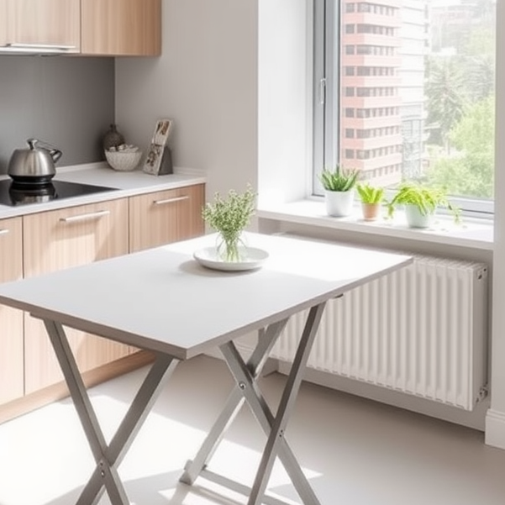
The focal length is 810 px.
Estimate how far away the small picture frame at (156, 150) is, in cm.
418.4
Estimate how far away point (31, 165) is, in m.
3.645
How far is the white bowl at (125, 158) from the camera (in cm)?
428.5
